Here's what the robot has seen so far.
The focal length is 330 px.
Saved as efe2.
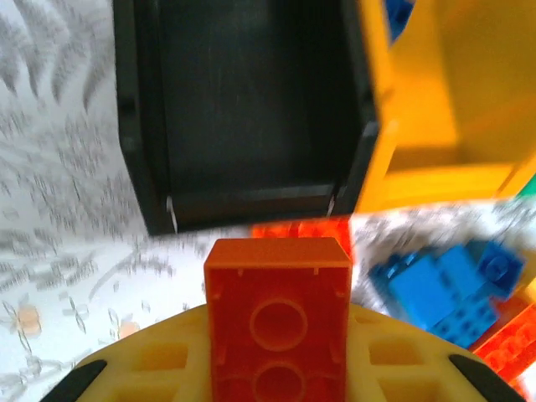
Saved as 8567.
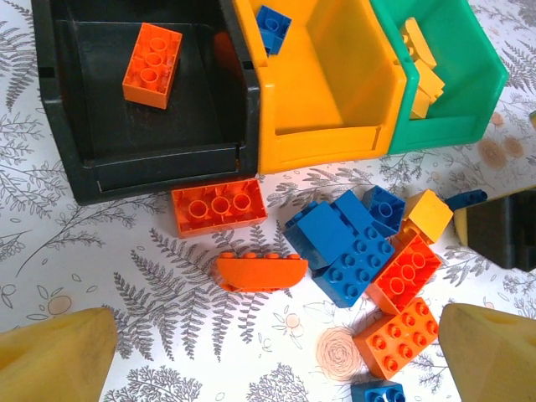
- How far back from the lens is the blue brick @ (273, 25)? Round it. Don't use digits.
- Thirty centimetres.
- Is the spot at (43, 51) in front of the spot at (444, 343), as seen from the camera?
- No.
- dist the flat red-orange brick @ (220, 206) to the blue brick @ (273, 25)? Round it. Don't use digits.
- Nineteen centimetres.
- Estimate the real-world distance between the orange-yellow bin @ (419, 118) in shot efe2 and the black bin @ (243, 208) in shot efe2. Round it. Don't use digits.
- Sixteen centimetres.
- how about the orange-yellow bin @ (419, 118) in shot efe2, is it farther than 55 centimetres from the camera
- No.
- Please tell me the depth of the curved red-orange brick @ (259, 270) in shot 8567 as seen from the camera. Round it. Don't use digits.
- Twenty-two centimetres.
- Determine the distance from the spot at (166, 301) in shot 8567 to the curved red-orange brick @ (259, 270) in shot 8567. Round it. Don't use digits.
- Seven centimetres.
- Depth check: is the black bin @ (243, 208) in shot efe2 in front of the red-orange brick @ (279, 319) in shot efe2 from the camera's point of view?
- No.
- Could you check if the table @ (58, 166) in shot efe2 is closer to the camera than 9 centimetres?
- No.
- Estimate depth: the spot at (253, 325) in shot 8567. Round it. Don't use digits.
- Twenty-three centimetres.
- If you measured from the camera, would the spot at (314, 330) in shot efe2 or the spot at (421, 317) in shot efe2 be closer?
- The spot at (314, 330) in shot efe2.
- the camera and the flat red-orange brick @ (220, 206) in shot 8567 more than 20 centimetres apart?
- Yes.
